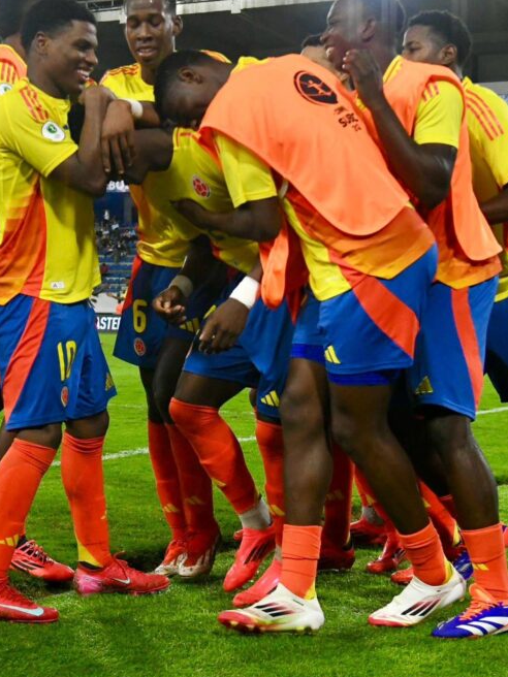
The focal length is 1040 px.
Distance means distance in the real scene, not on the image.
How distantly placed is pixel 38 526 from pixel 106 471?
1923mm

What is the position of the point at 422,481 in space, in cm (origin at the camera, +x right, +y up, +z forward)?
(70, -60, 434)

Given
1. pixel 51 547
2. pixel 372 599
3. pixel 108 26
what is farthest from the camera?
pixel 108 26

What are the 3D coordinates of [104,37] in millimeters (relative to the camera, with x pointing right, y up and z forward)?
(-6055, 12214, 41800)

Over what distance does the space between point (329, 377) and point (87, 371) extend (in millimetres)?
945

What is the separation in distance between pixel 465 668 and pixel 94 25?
103 inches

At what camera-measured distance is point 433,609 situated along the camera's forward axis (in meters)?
3.54

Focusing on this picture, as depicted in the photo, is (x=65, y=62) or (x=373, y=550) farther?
(x=373, y=550)

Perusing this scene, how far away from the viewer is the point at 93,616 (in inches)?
141

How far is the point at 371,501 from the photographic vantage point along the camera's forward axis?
484 cm

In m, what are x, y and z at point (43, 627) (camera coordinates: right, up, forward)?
(-0.69, -0.95, 3.42)

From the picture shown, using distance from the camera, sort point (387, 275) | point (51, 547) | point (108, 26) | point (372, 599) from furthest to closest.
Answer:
point (108, 26) → point (51, 547) → point (372, 599) → point (387, 275)

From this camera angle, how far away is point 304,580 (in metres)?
3.40

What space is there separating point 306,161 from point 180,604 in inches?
65.2

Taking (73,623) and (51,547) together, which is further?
(51,547)

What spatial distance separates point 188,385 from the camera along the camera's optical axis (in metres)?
4.10

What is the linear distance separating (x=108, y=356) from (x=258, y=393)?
15.8m

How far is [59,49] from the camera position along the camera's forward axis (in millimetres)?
3760

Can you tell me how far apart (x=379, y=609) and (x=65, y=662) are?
1180 mm

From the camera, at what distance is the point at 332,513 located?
14.6 ft

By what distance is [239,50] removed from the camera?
142 feet

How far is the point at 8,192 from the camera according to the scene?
368 cm
